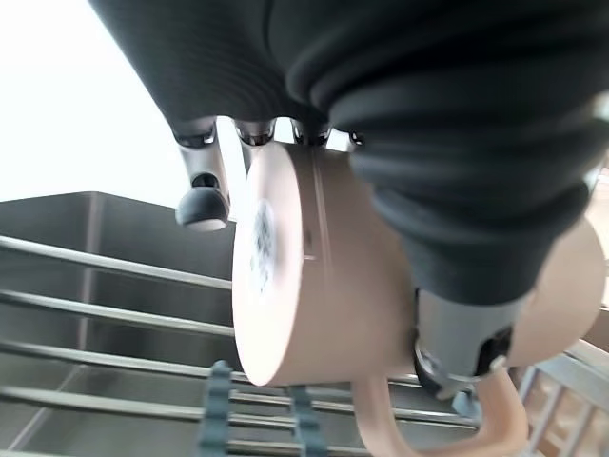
Input: which of the surface at (x=245, y=271) and the surface at (x=582, y=93) does the camera see from farther away
Output: surface at (x=245, y=271)
Input: For this image, determine the depth of the surface at (x=507, y=414). Give it in mm. Just the number.
Output: 107
Input: Quick one: depth of the surface at (x=239, y=89)? Give it in mm. Just the number.
Output: 75
